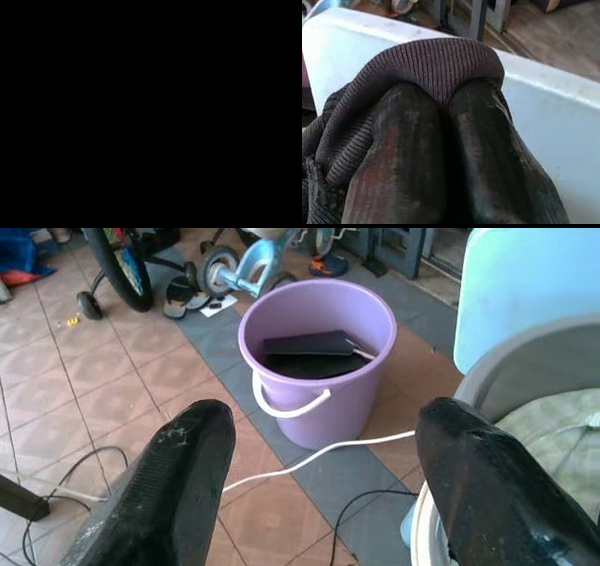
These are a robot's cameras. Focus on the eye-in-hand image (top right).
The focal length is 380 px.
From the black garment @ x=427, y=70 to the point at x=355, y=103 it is 2.0 centimetres.
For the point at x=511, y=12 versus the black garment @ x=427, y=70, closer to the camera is the black garment @ x=427, y=70.
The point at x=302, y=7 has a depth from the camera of 123.8 centimetres.
